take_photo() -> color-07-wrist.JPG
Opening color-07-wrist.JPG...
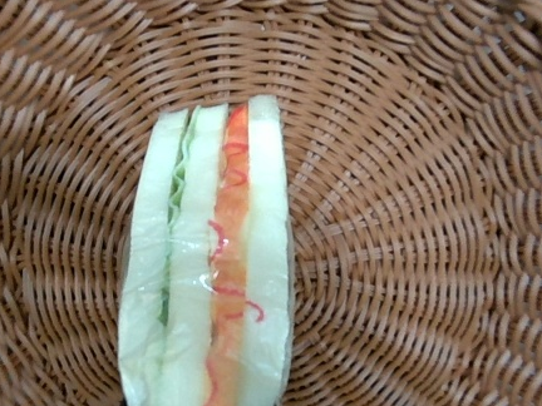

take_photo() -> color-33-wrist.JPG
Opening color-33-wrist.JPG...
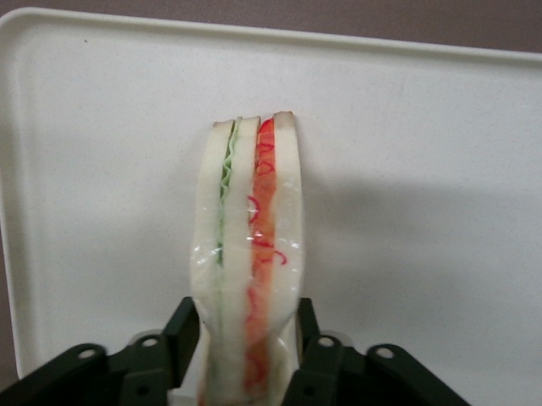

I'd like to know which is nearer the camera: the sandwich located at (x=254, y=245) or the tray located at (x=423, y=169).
The sandwich.
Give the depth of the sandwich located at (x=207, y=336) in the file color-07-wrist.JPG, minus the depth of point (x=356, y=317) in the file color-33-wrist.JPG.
-8.2 cm.
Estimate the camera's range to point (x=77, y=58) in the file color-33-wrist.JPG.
18.8 cm.
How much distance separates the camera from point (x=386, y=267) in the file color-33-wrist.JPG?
20.5 cm.
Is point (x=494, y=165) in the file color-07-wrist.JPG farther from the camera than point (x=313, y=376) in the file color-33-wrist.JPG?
Yes.
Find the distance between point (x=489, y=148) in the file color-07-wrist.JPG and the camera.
21.0 cm.
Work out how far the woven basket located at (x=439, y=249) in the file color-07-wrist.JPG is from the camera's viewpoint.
21.1 cm.
